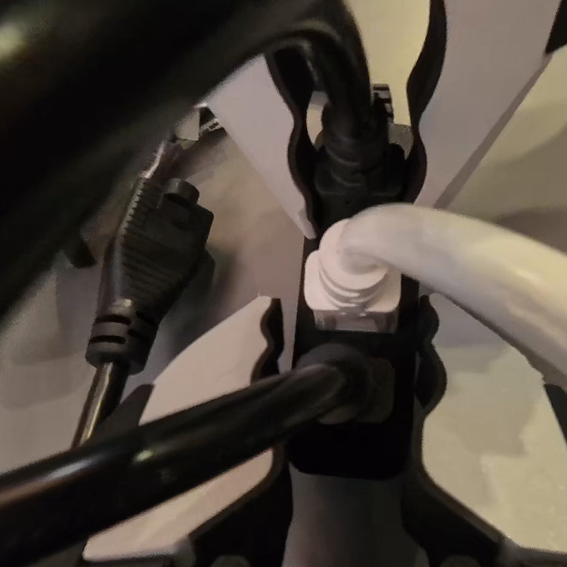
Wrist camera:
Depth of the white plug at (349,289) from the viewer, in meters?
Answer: 0.095
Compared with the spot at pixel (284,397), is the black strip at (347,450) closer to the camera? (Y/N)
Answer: N
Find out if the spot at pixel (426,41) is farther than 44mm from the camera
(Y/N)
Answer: Y
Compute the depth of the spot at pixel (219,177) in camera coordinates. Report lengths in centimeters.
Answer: 18.9
